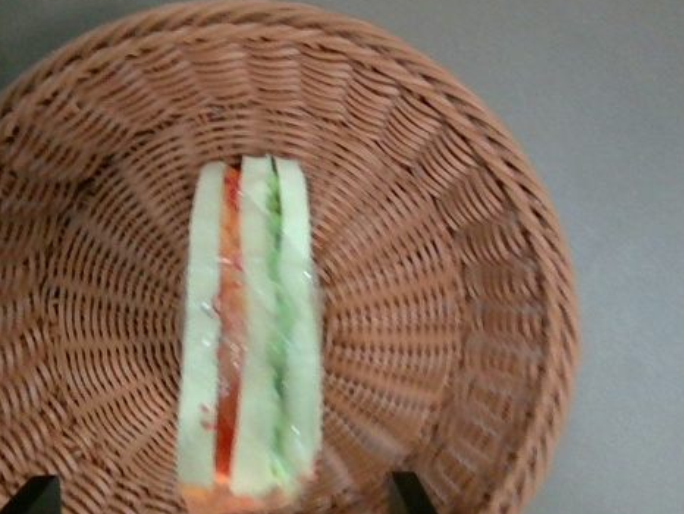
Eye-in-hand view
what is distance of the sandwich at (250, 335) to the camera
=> 200 millimeters.
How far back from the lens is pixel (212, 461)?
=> 175 millimeters.
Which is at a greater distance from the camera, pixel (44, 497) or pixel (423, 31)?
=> Pixel (423, 31).
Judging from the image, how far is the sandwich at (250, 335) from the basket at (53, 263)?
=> 137 millimeters.
